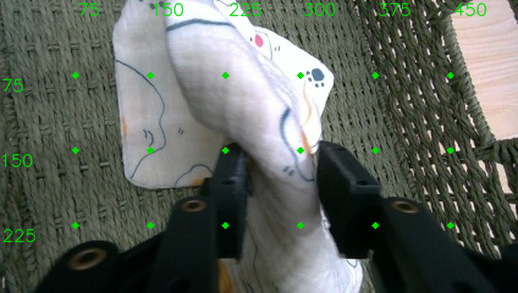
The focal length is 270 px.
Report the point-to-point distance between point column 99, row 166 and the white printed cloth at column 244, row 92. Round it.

0.11 m

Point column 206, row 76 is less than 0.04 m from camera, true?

no

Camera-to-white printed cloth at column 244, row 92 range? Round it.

0.09 m

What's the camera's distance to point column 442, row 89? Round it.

0.17 m

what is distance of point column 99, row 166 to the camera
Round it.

0.15 m

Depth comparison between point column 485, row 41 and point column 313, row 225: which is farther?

point column 485, row 41

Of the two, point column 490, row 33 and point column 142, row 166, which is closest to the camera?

point column 142, row 166

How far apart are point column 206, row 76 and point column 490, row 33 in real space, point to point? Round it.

0.36 m

